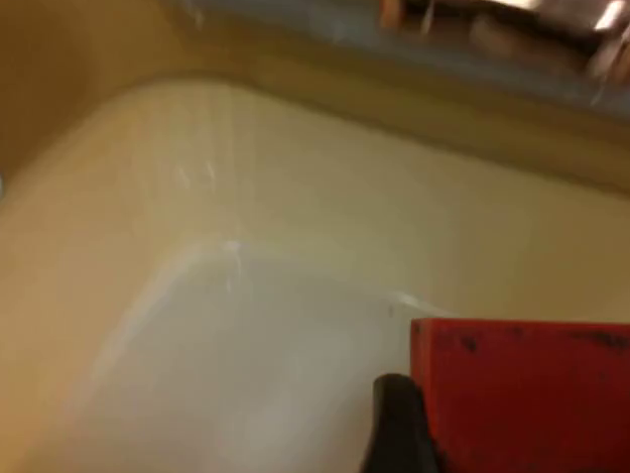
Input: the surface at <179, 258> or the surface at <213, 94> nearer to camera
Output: the surface at <213, 94>
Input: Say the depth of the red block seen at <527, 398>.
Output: about 9.2 centimetres
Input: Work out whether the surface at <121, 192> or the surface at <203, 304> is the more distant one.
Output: the surface at <203, 304>
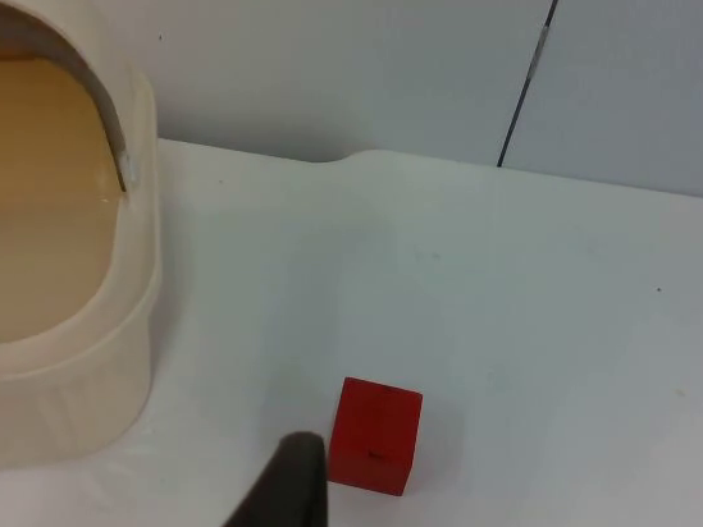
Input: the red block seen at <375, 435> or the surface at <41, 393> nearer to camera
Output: the surface at <41, 393>
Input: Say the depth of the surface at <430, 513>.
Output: about 48.7 centimetres
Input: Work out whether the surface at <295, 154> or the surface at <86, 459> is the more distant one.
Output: the surface at <295, 154>
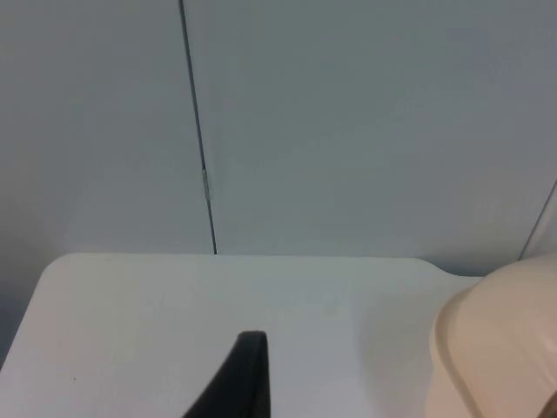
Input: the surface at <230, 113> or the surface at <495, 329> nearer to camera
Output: the surface at <495, 329>
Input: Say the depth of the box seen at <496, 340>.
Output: about 41.1 centimetres
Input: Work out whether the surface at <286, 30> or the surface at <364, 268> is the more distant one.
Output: the surface at <364, 268>
